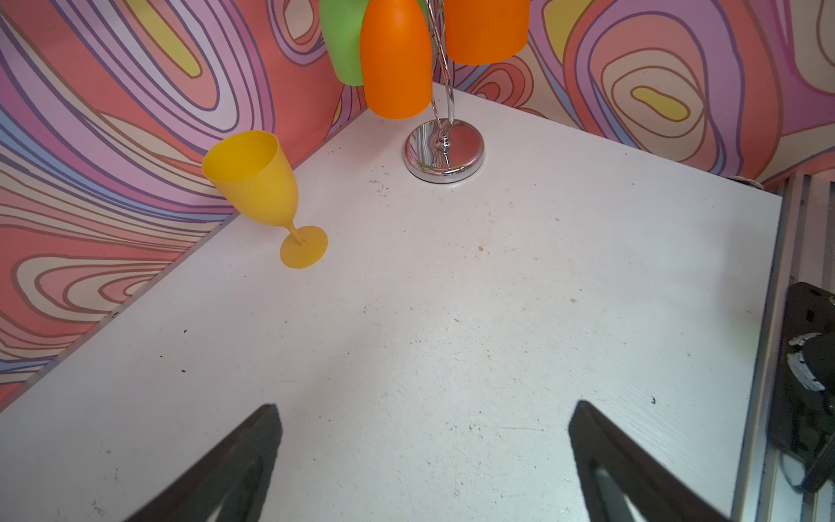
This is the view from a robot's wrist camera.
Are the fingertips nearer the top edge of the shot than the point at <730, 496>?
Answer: yes
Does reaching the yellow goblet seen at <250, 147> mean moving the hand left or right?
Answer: left
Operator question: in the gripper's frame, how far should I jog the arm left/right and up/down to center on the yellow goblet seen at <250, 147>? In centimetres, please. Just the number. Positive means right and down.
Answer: -19.9, -4.0
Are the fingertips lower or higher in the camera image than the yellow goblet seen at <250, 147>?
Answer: lower
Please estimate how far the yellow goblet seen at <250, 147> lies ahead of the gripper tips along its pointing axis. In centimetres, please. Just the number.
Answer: 30.9
